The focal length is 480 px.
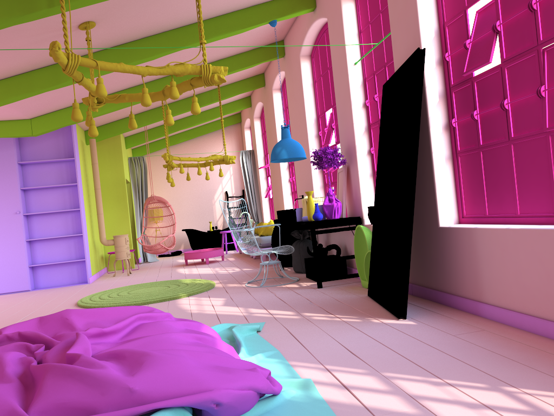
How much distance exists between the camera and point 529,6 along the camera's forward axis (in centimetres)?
324

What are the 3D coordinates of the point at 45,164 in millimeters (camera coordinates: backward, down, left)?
(-8984, -919, 4331)

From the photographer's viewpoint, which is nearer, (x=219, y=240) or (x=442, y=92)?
(x=442, y=92)

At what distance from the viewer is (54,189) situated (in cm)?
901

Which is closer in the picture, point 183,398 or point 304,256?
point 183,398

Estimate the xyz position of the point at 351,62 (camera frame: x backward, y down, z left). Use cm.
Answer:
(-602, -190, -94)

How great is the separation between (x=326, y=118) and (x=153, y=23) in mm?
2979

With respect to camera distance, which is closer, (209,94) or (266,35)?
(266,35)

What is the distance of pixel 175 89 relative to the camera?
4.63m

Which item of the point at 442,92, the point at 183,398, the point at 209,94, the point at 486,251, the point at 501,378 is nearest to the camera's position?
the point at 183,398

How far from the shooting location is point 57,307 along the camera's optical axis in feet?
21.1

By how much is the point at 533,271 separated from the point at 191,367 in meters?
2.36

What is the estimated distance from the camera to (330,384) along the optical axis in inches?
105

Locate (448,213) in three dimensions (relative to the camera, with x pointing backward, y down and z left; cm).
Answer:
(-430, 0, -153)

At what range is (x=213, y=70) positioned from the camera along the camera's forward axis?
4642 millimetres

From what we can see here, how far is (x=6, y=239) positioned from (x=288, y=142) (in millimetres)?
5542

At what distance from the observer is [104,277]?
976 cm

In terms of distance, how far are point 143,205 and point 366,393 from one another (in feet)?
35.5

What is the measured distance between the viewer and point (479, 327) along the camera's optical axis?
3.47 m

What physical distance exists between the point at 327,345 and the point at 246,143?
11.6 meters

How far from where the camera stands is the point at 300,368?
9.87ft

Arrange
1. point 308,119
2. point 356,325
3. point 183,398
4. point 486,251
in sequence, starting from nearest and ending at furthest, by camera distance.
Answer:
point 183,398
point 486,251
point 356,325
point 308,119

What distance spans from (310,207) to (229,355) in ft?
12.1
